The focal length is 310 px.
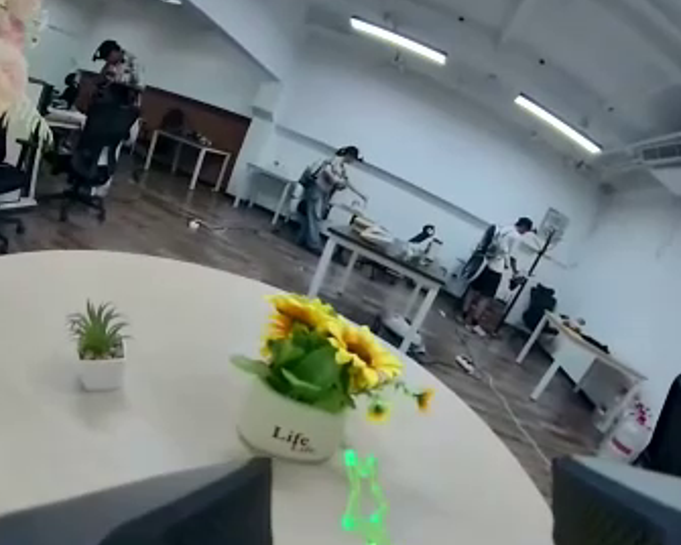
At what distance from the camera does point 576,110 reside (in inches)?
119.13

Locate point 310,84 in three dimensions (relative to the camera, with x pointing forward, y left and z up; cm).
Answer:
(456.1, 57.2, 292.0)

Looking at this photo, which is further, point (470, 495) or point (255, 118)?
point (255, 118)

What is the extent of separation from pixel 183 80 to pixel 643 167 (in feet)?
22.201

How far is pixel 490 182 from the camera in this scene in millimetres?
4190

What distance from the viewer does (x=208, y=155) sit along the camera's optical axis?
5.084 meters

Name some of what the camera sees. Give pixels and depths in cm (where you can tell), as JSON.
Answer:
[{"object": "sunflower pot", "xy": [305, 403], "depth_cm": 30.2}, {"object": "translucent green star stick", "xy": [377, 529], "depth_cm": 25.2}, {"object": "small potted plant", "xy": [100, 342]}]

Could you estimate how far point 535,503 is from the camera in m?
0.318

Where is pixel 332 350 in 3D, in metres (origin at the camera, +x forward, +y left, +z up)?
(0.295, 0.009, -0.076)

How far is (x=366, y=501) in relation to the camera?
0.933 ft

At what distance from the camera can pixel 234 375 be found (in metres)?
0.418

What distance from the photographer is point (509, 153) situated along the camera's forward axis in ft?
13.294

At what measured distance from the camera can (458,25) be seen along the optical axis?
2.947 m

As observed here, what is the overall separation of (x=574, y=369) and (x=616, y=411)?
1.249 meters

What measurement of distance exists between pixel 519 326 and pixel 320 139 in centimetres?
431.1

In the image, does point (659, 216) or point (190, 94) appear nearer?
point (659, 216)

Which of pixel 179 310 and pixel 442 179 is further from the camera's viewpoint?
pixel 442 179

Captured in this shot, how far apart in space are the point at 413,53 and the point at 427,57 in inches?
8.11
